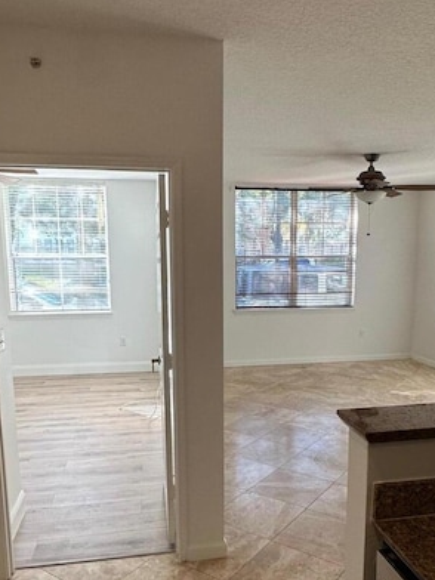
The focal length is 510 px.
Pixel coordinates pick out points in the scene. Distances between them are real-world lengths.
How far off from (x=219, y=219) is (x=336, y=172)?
163 inches

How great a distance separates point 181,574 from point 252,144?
3.52 meters

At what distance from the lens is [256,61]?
2.70m

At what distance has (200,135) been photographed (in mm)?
2449

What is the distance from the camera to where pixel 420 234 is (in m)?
7.64

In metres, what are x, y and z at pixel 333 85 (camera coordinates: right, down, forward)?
(0.69, -1.18, 3.08)

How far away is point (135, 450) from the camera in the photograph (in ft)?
13.7

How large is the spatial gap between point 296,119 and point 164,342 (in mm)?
2090

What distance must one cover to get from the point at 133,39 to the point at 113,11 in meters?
0.22

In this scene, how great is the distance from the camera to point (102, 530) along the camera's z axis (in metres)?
2.91

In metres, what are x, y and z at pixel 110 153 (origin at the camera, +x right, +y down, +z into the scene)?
(-0.48, -0.60, 2.37)

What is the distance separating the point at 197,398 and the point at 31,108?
5.00 feet

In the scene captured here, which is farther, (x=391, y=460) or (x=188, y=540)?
(x=188, y=540)

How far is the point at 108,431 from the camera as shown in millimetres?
4665

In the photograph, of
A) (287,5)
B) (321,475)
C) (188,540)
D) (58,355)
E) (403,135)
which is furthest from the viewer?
(58,355)

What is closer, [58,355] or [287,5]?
[287,5]

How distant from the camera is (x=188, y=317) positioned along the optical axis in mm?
2472

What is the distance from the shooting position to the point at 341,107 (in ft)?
11.6

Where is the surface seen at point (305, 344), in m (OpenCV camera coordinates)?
(1.34, 0.86, 7.53)

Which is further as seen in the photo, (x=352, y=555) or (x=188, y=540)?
(x=188, y=540)

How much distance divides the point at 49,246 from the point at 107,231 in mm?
789

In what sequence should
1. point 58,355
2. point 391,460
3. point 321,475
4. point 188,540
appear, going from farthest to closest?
1. point 58,355
2. point 321,475
3. point 188,540
4. point 391,460

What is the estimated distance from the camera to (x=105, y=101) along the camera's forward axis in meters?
2.37
